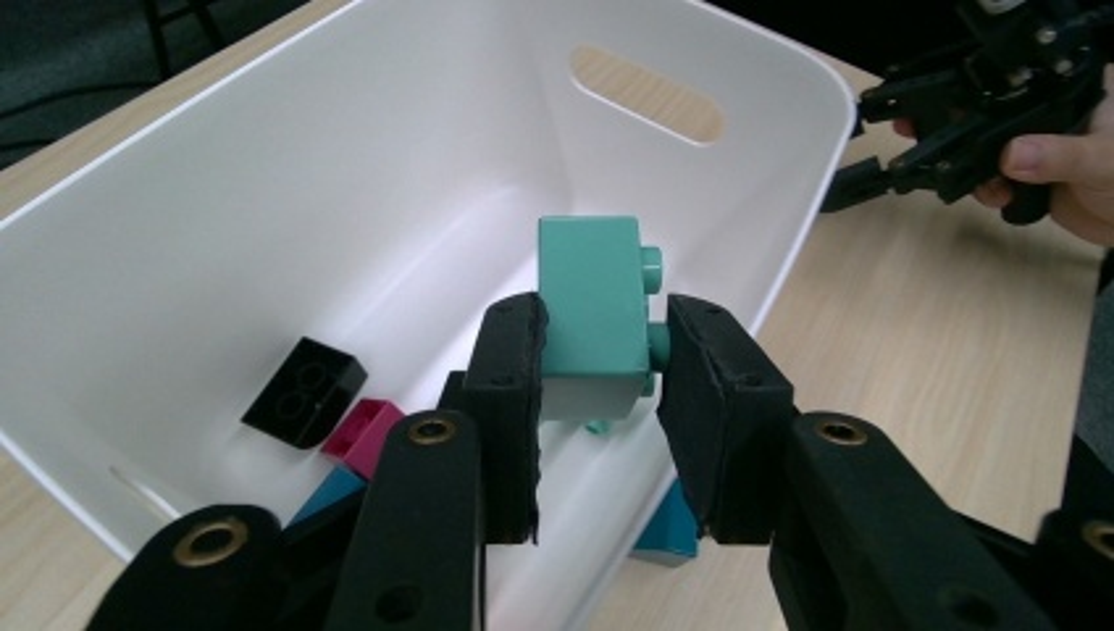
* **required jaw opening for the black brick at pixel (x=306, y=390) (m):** 0.046
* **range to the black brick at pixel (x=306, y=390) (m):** 0.261
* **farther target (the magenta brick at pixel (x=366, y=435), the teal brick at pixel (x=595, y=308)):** magenta brick
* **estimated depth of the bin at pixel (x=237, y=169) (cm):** 20.8
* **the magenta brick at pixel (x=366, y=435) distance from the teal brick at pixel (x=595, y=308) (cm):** 17.0
